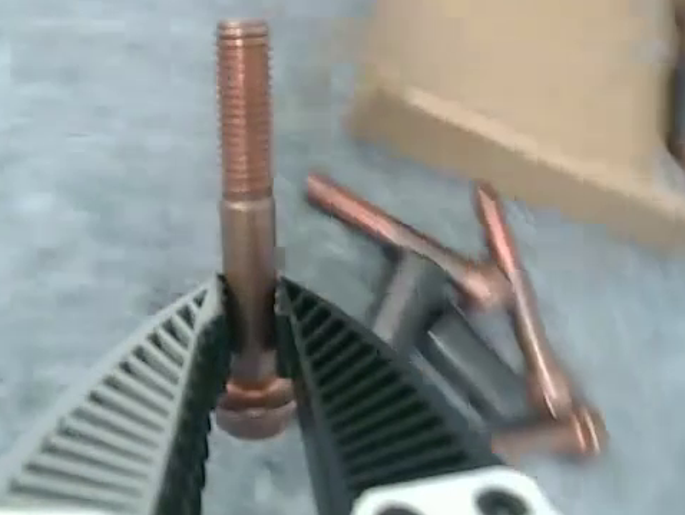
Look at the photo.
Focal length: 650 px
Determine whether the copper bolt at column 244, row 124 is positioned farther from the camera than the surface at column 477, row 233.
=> nope
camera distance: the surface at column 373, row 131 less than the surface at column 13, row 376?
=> nope
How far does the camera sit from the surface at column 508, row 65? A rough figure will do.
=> approx. 22cm
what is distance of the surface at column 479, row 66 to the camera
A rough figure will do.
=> approx. 22cm
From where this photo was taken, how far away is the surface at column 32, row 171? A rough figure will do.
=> approx. 17cm
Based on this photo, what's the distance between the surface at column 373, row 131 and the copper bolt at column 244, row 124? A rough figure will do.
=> approx. 9cm
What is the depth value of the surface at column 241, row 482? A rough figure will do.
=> approx. 18cm
